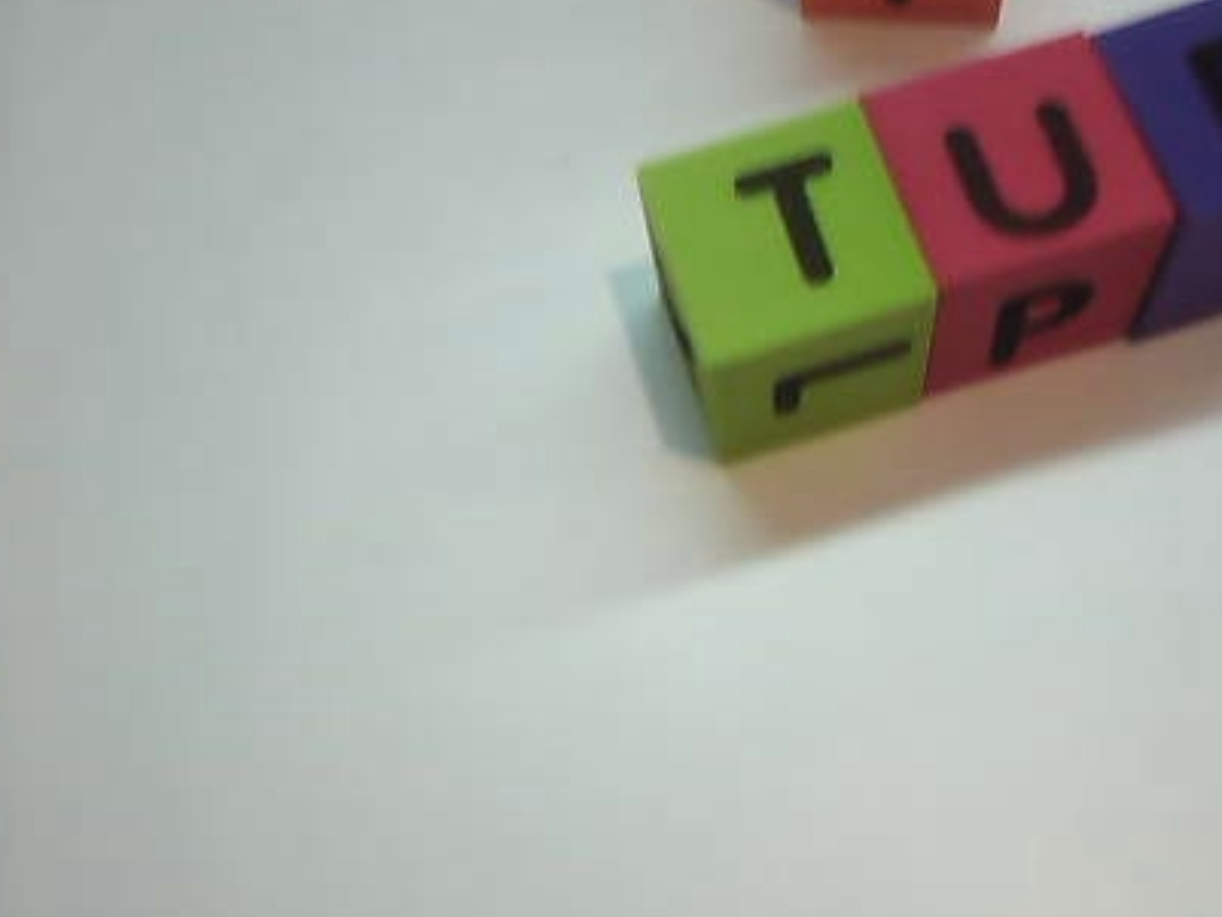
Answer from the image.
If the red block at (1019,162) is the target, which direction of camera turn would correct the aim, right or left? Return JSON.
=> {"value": "right"}
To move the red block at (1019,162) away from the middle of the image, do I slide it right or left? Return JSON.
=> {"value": "right"}
